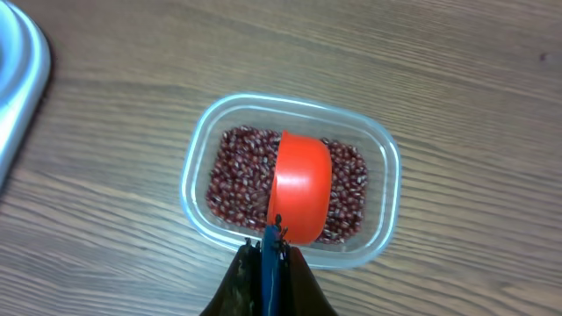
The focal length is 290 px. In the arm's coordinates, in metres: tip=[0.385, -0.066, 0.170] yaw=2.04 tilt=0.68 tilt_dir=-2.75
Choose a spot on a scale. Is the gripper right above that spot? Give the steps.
Scale: at (24, 47)
Where the gripper would land: (278, 261)
Gap right in the picture ≈ -0.232 m
Gap up in the picture ≈ 0.174 m
Picture right, in the arm's axes = (cos(yaw), sin(yaw)) = (cos(2.04), sin(2.04)) = (-0.452, 0.892)
Picture up, in the arm's axes = (-sin(yaw), cos(yaw)) = (-0.892, -0.452)
Move = gap right * picture right + gap up * picture up = -0.232 * (-0.452, 0.892) + 0.174 * (-0.892, -0.452) = (-0.050, -0.286) m
Target = tip + move = (0.385, -0.066) + (-0.050, -0.286) = (0.335, -0.352) m
Distance to move = sqrt((-0.050)^2 + (-0.286)^2) = 0.290 m
Lined up (within 0.02 m)? 0.290 >= 0.02, so no
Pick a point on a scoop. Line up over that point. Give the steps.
Scoop: at (299, 200)
Where the gripper would land: (278, 261)
Gap right in the picture ≈ 0.012 m
Gap up in the picture ≈ 0.024 m
Picture right, in the arm's axes = (cos(yaw), sin(yaw)) = (cos(2.04), sin(2.04)) = (-0.452, 0.892)
Picture up, in the arm's axes = (-sin(yaw), cos(yaw)) = (-0.892, -0.452)
Move = gap right * picture right + gap up * picture up = 0.012 * (-0.452, 0.892) + 0.024 * (-0.892, -0.452) = (-0.027, 0.000) m
Target = tip + move = (0.385, -0.066) + (-0.027, 0.000) = (0.358, -0.066) m
Distance to move = sqrt((-0.027)^2 + 0.000^2) = 0.027 m
Lined up before moving (within 0.02 m)? 0.027 >= 0.02, so no
